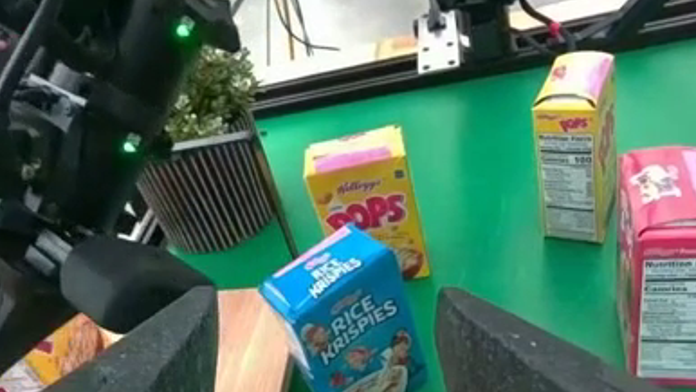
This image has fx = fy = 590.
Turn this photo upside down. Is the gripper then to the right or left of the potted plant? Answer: left
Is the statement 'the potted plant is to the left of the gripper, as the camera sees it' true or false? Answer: true
